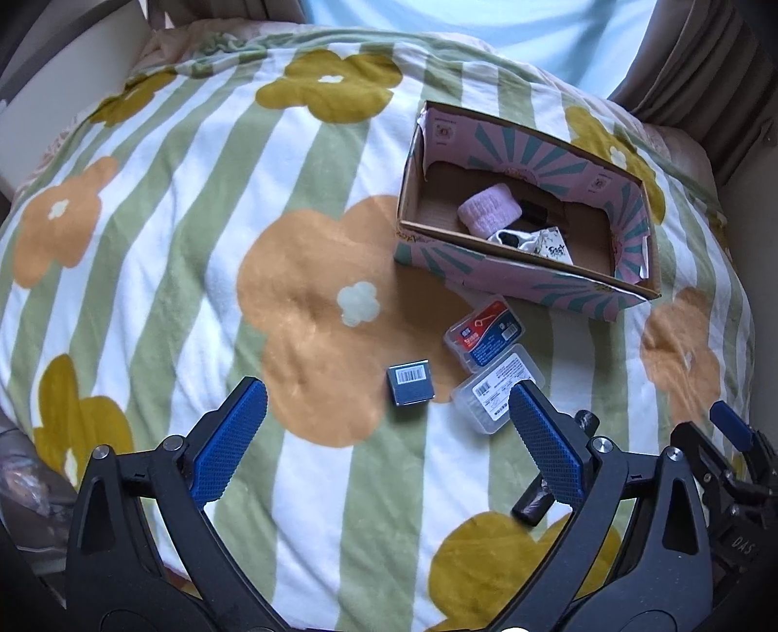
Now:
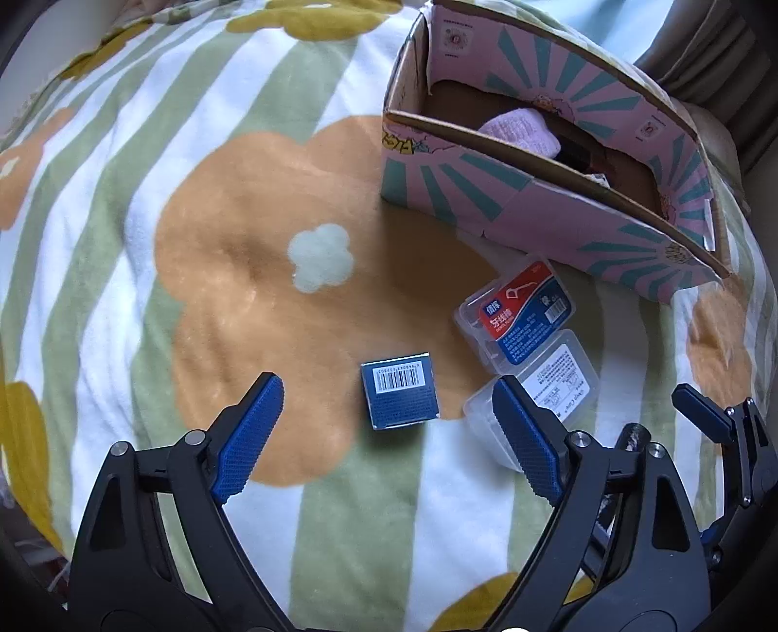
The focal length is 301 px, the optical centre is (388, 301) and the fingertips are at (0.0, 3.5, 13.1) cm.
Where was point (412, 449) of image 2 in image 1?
[420, 421]
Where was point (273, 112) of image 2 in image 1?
[312, 192]
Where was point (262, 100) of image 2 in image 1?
[302, 181]
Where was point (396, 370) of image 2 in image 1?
[408, 370]
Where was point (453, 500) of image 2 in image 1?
[448, 455]
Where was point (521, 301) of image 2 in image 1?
[485, 327]
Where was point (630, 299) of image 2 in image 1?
[580, 319]
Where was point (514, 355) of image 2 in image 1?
[480, 361]
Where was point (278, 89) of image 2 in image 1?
[313, 172]
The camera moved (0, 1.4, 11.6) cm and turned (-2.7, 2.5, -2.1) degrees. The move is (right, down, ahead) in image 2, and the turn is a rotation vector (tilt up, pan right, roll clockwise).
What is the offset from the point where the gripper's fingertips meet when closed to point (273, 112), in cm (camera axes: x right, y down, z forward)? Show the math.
Same point in image 1: (312, 192)
Lens distortion: too large to triangulate
Depth ≈ 20.1 cm
Right of the camera ≈ -9.6 cm
Down from the camera ≈ -15.8 cm
Offset = (right, down, depth) - fingertips = (-9.6, -15.8, 20.1) - (0.0, 3.5, 13.1) = (-9.6, -19.3, 7.0) cm
Would closing now pinch that exact spot? no
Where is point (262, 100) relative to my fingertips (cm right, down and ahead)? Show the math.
Same point in image 1: (302, 181)
Lens distortion: too large to triangulate
Depth ≈ 20.4 cm
Right of the camera ≈ -11.1 cm
Down from the camera ≈ -17.7 cm
Offset = (right, down, depth) - fingertips = (-11.1, -17.7, 20.4) - (0.0, 3.5, 13.1) = (-11.1, -21.2, 7.3) cm
Would closing now pinch that exact spot? no
